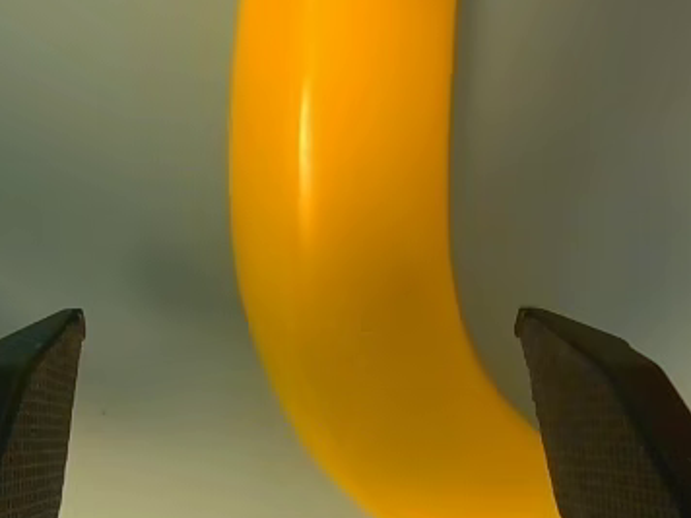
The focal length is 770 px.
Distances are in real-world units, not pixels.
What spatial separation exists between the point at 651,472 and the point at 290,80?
0.250 ft

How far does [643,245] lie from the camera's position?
175 millimetres

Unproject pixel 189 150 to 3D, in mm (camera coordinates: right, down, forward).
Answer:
(-29, -20, 139)

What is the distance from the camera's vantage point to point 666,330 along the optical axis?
184mm

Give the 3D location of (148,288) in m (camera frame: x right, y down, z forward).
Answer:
(-0.038, 0.006, 0.145)

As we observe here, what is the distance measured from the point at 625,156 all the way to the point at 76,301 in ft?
0.376

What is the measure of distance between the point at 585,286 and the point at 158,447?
0.098 metres

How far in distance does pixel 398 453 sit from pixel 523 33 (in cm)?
8.3

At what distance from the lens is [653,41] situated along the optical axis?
15.9 cm

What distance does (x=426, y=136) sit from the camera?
0.133 m

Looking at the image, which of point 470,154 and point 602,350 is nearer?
point 602,350

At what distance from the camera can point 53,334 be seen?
10.9 centimetres

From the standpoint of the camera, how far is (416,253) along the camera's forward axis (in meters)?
0.138

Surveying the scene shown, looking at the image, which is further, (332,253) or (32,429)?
(332,253)

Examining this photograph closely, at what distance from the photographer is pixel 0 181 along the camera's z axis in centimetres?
13.0

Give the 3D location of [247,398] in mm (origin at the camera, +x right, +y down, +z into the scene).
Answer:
(-21, 29, 159)

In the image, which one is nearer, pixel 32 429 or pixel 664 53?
pixel 32 429

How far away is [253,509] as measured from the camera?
0.168m

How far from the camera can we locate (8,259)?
135 mm

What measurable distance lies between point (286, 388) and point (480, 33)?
76 mm
